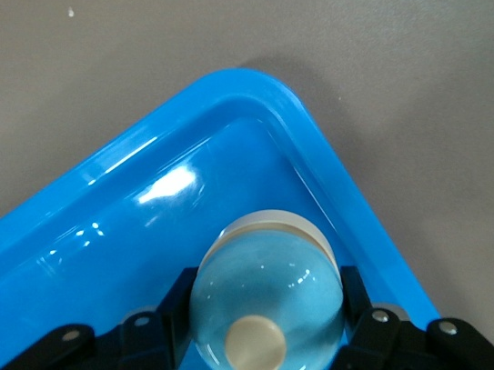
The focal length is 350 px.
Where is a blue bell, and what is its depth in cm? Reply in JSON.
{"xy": [267, 296], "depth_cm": 11.7}
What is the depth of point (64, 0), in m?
0.192
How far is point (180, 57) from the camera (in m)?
0.193
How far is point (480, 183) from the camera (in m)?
0.197
